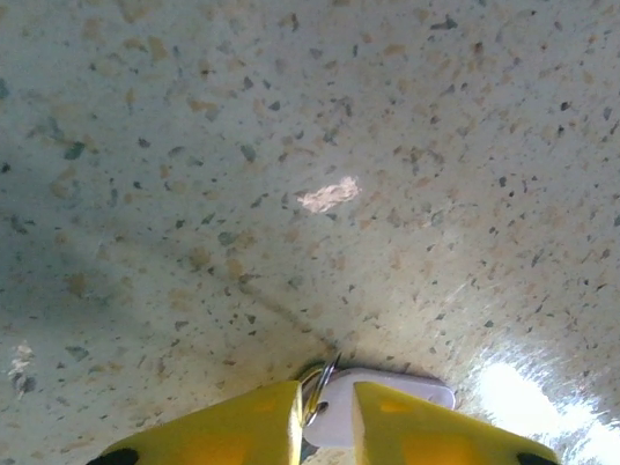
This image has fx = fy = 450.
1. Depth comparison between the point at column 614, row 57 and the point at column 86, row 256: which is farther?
the point at column 614, row 57
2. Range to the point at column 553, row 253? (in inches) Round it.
5 in
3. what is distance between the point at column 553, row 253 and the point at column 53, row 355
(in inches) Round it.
5 in
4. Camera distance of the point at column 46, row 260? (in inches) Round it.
3 in
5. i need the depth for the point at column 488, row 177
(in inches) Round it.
4 in
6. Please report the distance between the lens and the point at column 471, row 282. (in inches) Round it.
4 in
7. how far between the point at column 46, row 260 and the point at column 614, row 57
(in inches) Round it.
5 in
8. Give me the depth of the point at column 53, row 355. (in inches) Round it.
3 in
